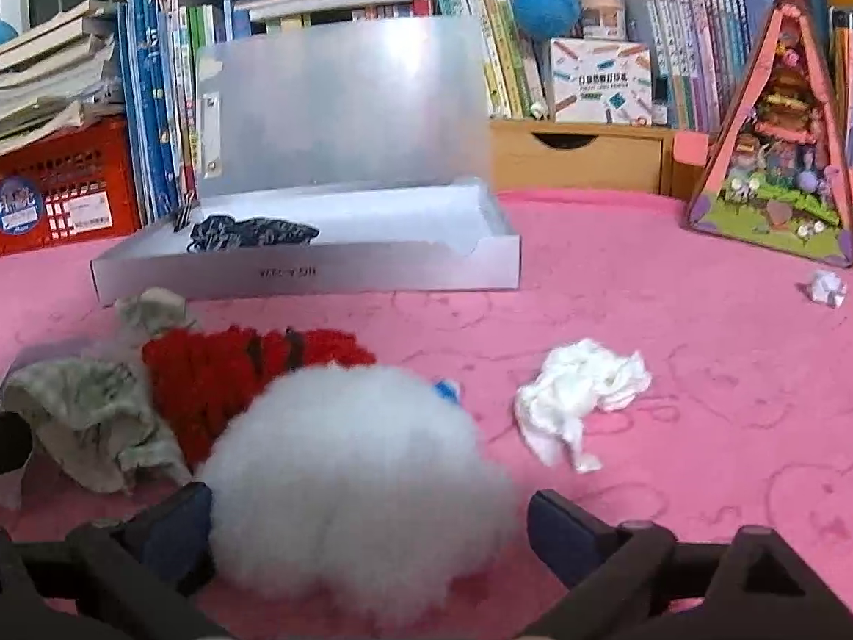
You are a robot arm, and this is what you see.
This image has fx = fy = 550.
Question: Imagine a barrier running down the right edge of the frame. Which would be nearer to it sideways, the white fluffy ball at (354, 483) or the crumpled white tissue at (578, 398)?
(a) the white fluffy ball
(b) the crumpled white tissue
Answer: (b) the crumpled white tissue

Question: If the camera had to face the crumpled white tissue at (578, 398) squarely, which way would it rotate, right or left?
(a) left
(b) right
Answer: (b) right

